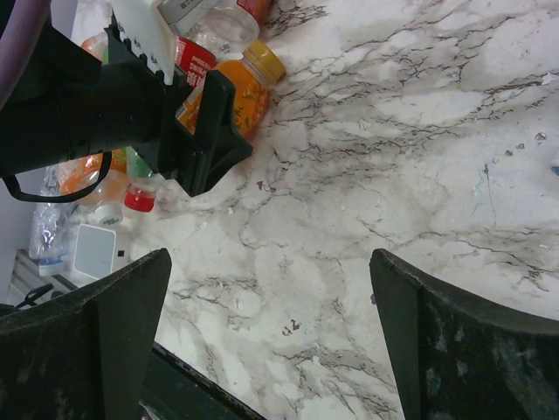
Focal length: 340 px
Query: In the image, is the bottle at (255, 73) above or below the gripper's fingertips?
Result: Above.
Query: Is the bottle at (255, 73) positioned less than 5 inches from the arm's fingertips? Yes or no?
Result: No.
